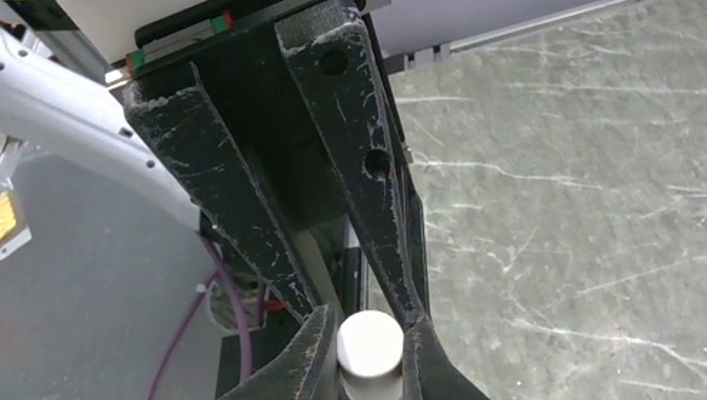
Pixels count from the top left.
Q: How much larger is the depth of the spot at pixel 617,125 than that of the spot at pixel 244,136? In centimetres, please. Just the number.
A: 33.3
Q: Farther one, the spot at pixel 374,105 or the spot at pixel 413,332?
A: spot at pixel 374,105
Q: Is the spot at pixel 547,327 less than 35 cm out from the lens? (Y/N)
A: N
Q: I'd like the distance from the camera to the spot at pixel 304,30. In centimetres, please. Just the number.
A: 16.0
Q: From the camera, how far is the spot at pixel 106,206? In centimetres, please. Just the number.
A: 72.9
Q: Estimate how far the spot at pixel 547,327 lies from the spot at pixel 374,105 in the physical scene. In centimetres, please. Just the number.
A: 32.9
Q: Measure how far the spot at pixel 413,332 and the spot at pixel 304,30 are from each other. In centimetres, please. Just the number.
A: 8.1
